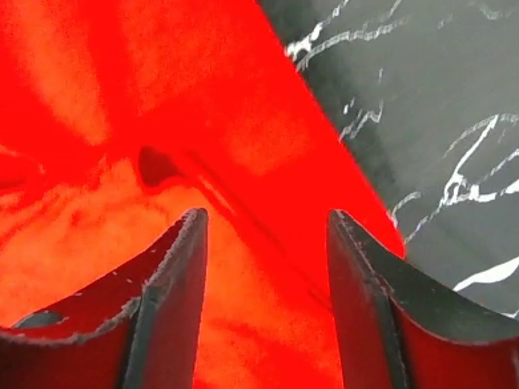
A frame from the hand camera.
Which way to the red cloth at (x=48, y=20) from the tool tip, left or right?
Left.

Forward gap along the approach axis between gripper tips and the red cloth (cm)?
Estimated 6.5 centimetres.

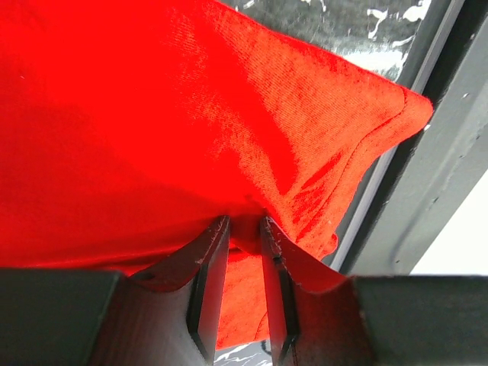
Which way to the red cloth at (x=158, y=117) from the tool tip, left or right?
Left.

